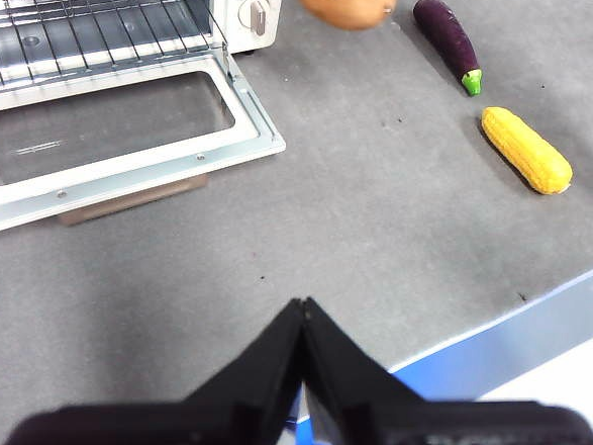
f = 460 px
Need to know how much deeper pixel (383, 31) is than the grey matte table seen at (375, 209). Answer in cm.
15.2
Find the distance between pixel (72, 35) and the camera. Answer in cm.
48.8
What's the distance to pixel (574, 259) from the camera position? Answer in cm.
50.8
